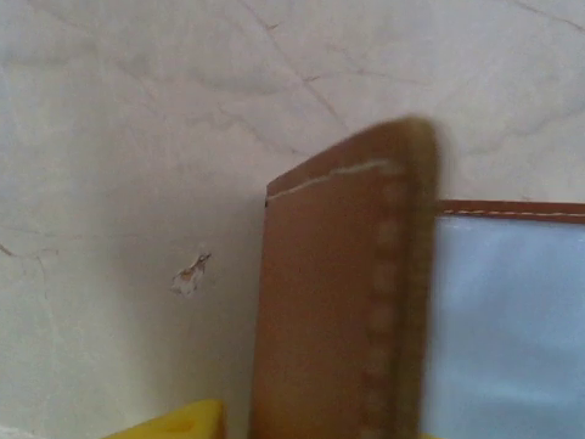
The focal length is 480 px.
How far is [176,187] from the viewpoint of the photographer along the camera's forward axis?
0.105 meters

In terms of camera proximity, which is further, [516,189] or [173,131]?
[516,189]

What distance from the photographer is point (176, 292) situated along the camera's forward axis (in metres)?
0.105

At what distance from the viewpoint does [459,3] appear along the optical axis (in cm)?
12.5

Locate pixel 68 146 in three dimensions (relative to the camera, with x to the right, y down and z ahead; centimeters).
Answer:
(-4.8, -1.6, 10.0)

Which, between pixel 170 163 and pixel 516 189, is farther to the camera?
pixel 516 189

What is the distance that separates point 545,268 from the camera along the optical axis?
0.118m

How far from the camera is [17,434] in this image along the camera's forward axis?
0.095 metres

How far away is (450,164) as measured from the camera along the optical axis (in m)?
0.123

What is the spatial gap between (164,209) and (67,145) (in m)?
0.025

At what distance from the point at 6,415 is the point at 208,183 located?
0.217 ft

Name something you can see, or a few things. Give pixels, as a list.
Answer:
- card holder [343, 316]

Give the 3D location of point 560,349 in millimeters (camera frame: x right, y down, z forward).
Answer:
(66, 32, 120)

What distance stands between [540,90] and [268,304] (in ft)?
0.306

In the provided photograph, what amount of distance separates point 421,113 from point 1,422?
0.390 ft

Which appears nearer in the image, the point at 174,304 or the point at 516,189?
the point at 174,304

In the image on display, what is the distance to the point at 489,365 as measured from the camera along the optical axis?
0.389 feet

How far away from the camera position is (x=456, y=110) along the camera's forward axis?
12.4 cm
